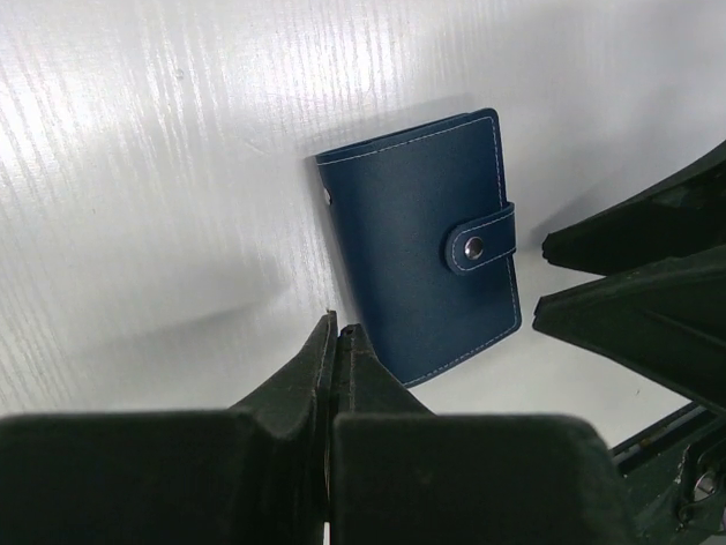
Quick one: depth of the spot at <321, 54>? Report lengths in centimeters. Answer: The depth is 16.5 centimeters.
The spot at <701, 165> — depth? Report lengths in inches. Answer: Around 7.2 inches.
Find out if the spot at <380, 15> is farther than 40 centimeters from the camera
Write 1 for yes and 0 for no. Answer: 0
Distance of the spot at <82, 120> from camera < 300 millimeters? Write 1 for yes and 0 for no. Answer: 1
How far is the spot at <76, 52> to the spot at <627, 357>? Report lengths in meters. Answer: 0.209 meters or so.
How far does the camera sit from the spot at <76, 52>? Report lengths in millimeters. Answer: The depth is 135 millimeters.
